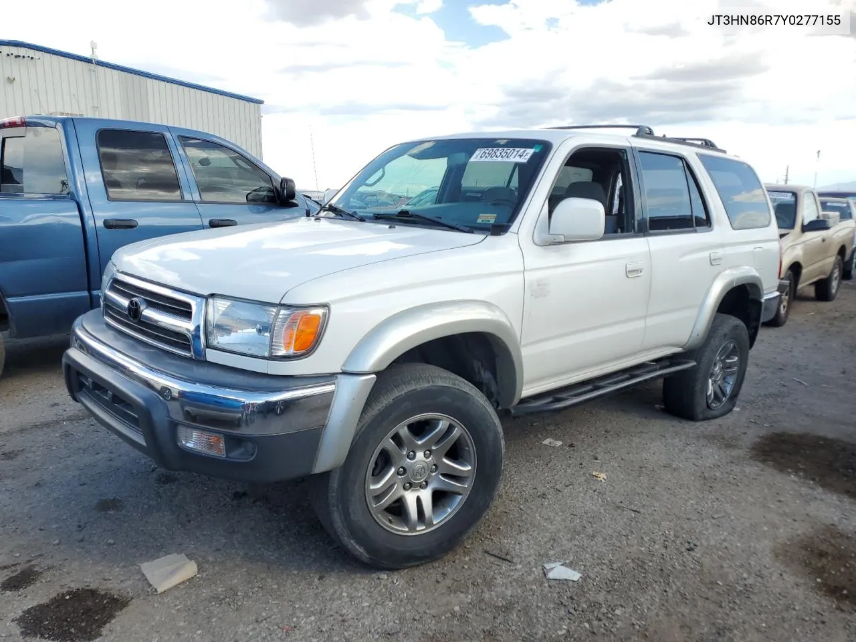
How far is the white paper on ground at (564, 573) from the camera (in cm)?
290.8
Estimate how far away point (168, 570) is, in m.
2.809
